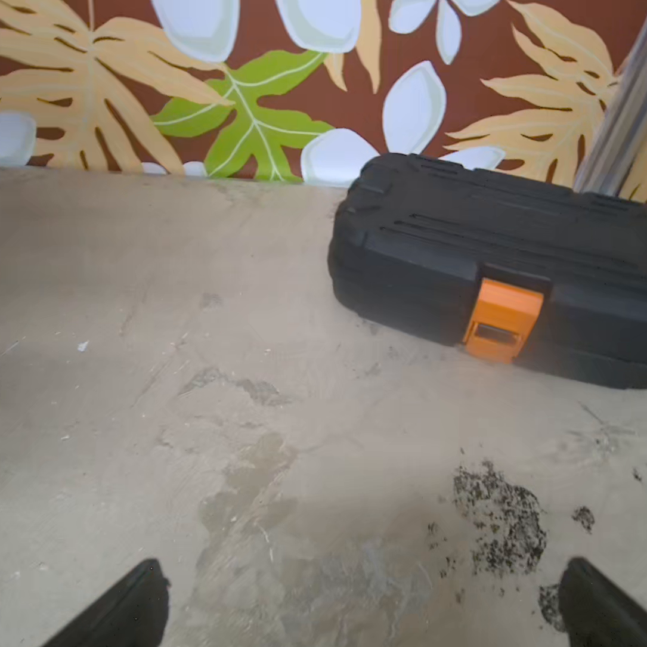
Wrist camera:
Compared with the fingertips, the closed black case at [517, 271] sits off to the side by 0.091 meters right.
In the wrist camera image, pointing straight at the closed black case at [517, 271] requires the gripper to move up.
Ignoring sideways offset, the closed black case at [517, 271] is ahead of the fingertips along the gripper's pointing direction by 0.173 meters.
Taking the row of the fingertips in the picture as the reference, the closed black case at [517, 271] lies above it.
